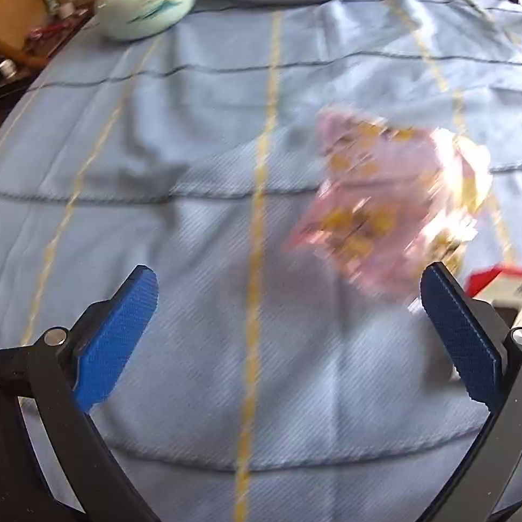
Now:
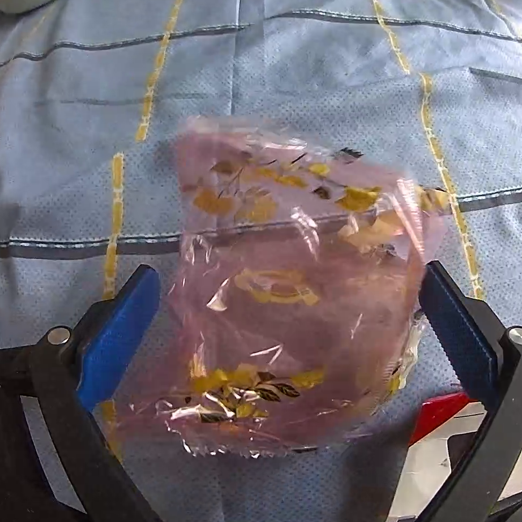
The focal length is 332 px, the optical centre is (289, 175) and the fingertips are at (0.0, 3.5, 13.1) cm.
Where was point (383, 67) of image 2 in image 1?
[428, 88]
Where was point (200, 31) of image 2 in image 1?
[300, 63]
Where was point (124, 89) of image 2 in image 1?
[250, 99]
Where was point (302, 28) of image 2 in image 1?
[372, 62]
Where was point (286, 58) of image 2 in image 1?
[363, 83]
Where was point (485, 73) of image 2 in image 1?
[502, 89]
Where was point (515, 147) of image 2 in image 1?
out of view
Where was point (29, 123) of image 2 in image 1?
[171, 118]
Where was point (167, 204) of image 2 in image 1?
[297, 168]
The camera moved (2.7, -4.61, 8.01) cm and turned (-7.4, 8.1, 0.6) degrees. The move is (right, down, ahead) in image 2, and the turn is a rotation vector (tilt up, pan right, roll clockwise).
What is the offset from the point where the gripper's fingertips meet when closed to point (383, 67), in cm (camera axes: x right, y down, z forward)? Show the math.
In image 1: (428, 88)
Lens distortion: too large to triangulate
Depth by eye ≈ 18.9 cm
Right of the camera ≈ 5.7 cm
Down from the camera ≈ -6.5 cm
From the fingertips = (right, down, depth) − fingertips = (5.7, -6.5, 18.9) − (0.0, 3.5, 13.1) = (5.7, -10.0, 5.8) cm
Between the fingers? no
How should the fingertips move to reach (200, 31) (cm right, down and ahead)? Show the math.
In image 1: (300, 63)
Lens distortion: too large to triangulate
Depth by eye ≈ 20.4 cm
Right of the camera ≈ -6.0 cm
Down from the camera ≈ -9.7 cm
From the fingertips = (right, down, depth) − fingertips = (-6.0, -9.7, 20.4) − (0.0, 3.5, 13.1) = (-6.0, -13.2, 7.3) cm
Between the fingers? no
